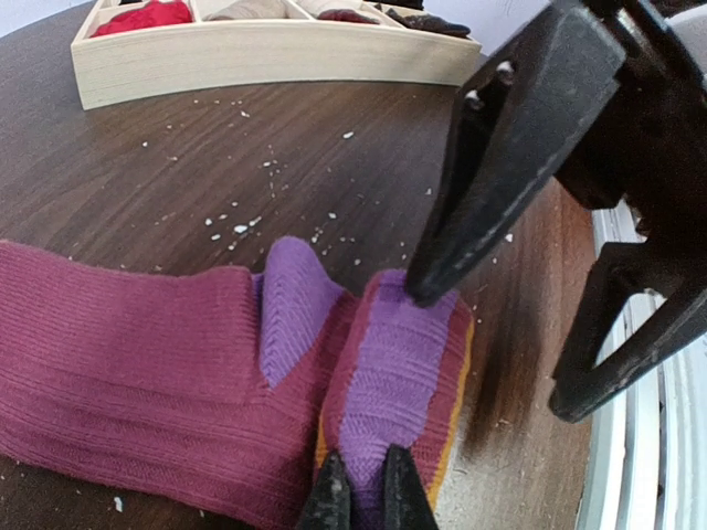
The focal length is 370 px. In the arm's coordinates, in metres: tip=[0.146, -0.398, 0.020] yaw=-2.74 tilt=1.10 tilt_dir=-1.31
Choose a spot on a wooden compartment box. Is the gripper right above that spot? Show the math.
Wooden compartment box: at (156, 61)
Where the gripper would land: (366, 465)
Gap right in the picture ≈ -0.144 m
Gap up in the picture ≈ 0.213 m
Picture right, in the arm's axes = (cos(yaw), sin(yaw)) = (cos(-2.74), sin(-2.74)) = (-0.920, -0.391)
Picture up, in the arm's axes = (-sin(yaw), cos(yaw)) = (0.391, -0.920)
Move = gap right × picture right + gap up × picture up = -0.144 × (-0.920, -0.391) + 0.213 × (0.391, -0.920) = (0.216, -0.140) m
Goal = tip + move = (0.146, -0.398) + (0.216, -0.140) = (0.362, -0.538) m
Distance to move = √(0.216² + (-0.140)²) = 0.257 m
Lined up (within 0.02 m)? 0.257 ≥ 0.02, so no
